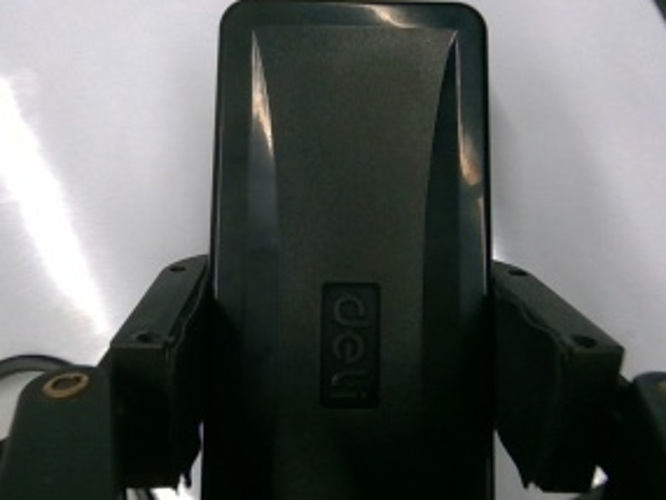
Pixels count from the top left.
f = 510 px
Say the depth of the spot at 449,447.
76 mm.
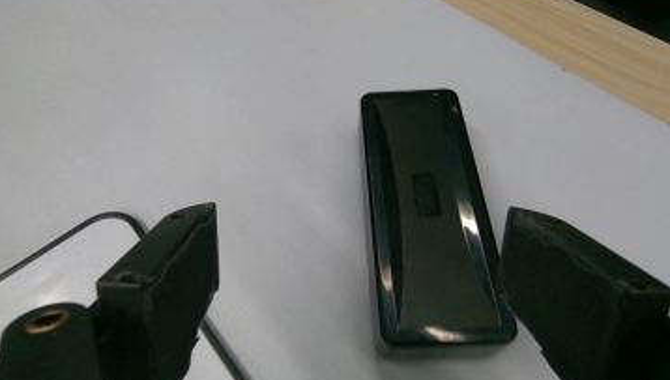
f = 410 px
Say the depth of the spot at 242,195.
212 mm.
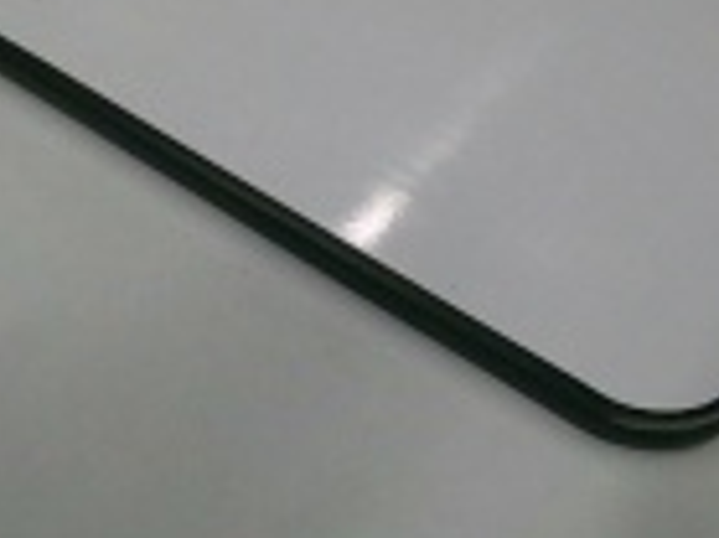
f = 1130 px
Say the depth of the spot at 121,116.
179 mm.
